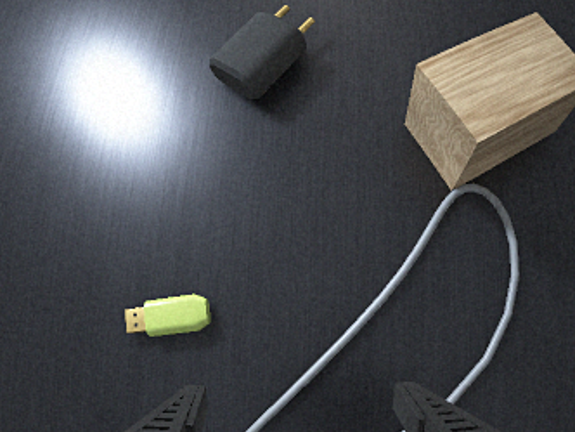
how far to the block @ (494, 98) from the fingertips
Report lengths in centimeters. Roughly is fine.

My estimate: 15cm.

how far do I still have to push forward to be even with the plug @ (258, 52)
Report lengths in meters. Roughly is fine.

0.11m in the pointing direction.

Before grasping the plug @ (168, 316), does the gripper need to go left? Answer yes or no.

yes

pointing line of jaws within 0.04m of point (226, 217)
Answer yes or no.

no

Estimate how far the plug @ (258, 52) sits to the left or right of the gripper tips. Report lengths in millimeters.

For the plug @ (258, 52): 16mm to the left.

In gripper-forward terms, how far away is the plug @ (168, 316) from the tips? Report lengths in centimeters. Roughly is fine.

Around 8cm forward.

